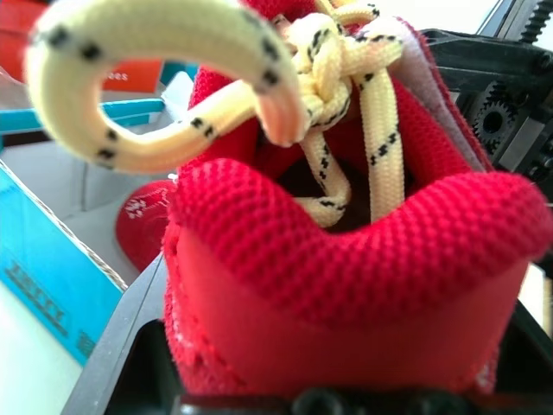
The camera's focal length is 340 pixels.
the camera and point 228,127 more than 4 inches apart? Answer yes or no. No.
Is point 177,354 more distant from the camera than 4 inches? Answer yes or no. No.
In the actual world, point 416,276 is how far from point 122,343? 2.1 inches.
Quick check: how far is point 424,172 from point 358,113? 0.6 inches.
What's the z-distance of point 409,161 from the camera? 2.4 inches.
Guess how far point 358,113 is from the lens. 2.5 inches.
